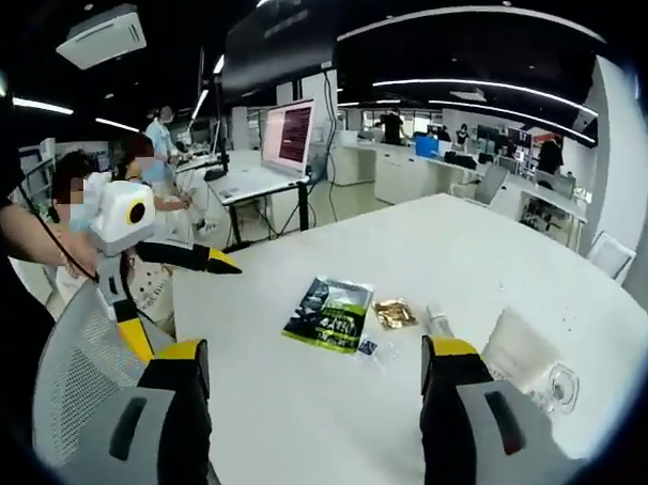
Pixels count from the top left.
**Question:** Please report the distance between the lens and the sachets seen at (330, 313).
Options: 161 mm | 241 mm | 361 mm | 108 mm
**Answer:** 361 mm

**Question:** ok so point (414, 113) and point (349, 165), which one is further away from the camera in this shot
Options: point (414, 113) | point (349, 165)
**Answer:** point (414, 113)

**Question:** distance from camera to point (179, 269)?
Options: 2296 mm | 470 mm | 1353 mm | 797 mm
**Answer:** 470 mm

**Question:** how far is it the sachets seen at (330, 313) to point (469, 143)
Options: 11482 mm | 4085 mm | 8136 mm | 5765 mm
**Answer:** 5765 mm

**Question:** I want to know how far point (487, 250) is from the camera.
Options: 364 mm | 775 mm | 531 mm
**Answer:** 531 mm

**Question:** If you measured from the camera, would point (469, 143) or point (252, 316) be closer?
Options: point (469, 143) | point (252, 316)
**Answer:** point (252, 316)

